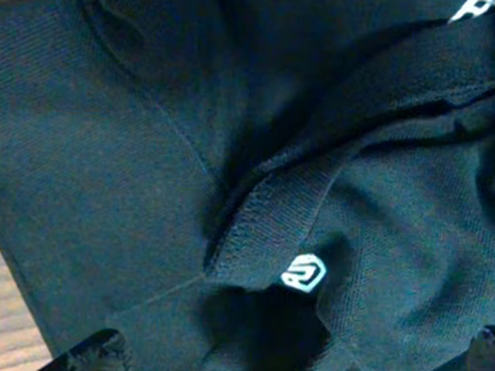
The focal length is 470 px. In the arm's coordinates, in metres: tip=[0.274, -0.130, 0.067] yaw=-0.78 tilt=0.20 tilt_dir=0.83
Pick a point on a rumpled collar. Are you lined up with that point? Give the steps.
Rumpled collar: pixel (310, 207)
Where the gripper would land: (297, 260)
Error right in the picture ~ 0.004 m
Error up in the picture ~ 0.018 m
Picture right, in the arm's axes = (cos(yaw), sin(yaw)) = (cos(-0.78), sin(-0.78)) = (0.711, -0.703)
Picture up, in the arm's axes = (-sin(yaw), cos(yaw)) = (0.703, 0.711)
Move = error right * picture right + error up * picture up = 0.004 * (0.711, -0.703) + 0.018 * (0.703, 0.711) = (0.015, 0.010) m
Goal = tip + move = (0.274, -0.130) + (0.015, 0.010) = (0.289, -0.120) m
Distance to move = sqrt(0.015**2 + 0.010**2) = 0.018 m
Lined up (within 0.02 m)? 0.018 < 0.02, so yes
